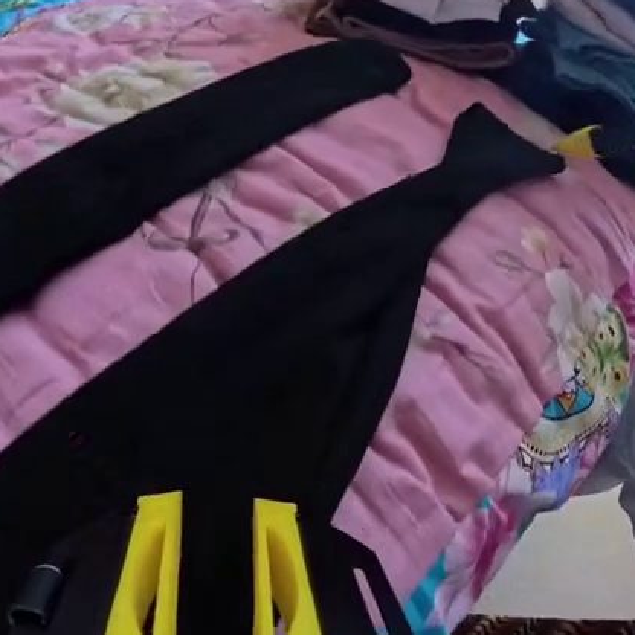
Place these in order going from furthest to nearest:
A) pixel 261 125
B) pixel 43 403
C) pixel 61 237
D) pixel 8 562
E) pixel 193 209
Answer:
pixel 261 125 > pixel 193 209 > pixel 61 237 > pixel 43 403 > pixel 8 562

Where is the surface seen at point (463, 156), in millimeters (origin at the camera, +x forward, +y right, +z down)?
(388, 131, -151)

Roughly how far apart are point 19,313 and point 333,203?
222mm

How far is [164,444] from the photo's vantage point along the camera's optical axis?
0.603 feet

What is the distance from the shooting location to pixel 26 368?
7.79 inches

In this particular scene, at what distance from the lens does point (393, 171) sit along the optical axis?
0.36 metres

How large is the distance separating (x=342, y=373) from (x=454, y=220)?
0.579 feet

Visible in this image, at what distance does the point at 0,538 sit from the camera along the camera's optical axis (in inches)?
5.60

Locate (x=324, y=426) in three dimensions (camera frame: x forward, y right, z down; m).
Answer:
(0.202, 0.004, 0.051)

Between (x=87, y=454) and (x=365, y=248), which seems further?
(x=365, y=248)

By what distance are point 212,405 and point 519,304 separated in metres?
0.23

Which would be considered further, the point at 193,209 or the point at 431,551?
the point at 193,209

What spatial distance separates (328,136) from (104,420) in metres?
0.30

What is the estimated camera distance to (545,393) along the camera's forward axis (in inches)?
11.15

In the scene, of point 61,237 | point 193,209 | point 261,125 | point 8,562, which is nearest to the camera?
point 8,562

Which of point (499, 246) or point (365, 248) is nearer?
point (365, 248)

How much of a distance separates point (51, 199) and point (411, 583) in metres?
0.31

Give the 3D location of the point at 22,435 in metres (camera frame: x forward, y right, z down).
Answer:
(0.172, -0.143, 0.048)

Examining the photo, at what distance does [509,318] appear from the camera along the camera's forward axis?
0.30 m

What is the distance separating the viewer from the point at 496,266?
0.32 m

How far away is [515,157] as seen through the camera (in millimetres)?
418

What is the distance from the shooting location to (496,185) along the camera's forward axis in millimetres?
385

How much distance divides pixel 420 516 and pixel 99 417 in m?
0.17
